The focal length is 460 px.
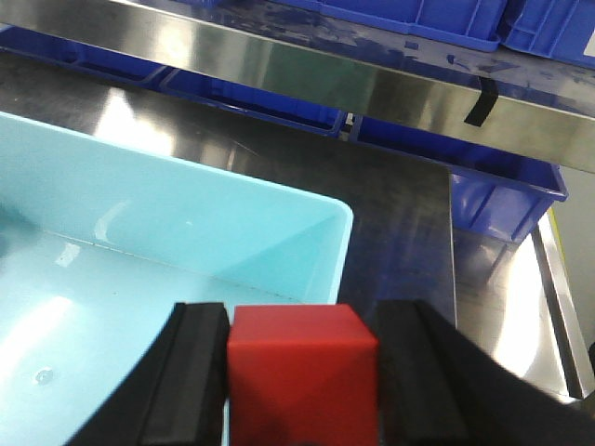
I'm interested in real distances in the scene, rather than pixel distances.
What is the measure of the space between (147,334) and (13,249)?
0.129 metres

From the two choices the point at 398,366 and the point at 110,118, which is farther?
the point at 110,118

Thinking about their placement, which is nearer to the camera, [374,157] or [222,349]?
[222,349]

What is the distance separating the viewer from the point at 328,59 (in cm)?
46.8

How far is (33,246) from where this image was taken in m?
0.353

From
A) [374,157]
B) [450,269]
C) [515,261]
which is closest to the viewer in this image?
[450,269]

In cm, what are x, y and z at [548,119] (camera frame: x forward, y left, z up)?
(45.7, -24.6, 8.8)

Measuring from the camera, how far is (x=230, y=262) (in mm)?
344

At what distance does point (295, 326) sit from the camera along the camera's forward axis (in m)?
0.106

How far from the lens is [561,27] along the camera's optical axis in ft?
1.934

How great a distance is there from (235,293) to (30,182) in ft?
0.560

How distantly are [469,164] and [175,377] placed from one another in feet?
4.110

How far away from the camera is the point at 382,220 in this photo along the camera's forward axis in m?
0.444

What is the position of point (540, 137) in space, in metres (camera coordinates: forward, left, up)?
(0.471, -0.245, 0.072)

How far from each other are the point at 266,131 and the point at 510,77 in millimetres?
282

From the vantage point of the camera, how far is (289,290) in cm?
35.0

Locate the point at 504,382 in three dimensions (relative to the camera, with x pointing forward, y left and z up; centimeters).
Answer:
(7.7, -3.4, -2.9)

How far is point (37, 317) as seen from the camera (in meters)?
0.312

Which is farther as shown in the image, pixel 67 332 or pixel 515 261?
pixel 515 261

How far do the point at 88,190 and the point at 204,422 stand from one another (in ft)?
0.967

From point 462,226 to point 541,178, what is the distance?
203 mm

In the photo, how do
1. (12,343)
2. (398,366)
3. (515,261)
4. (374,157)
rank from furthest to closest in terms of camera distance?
1. (515,261)
2. (374,157)
3. (12,343)
4. (398,366)

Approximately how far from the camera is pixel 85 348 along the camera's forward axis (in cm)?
30.1
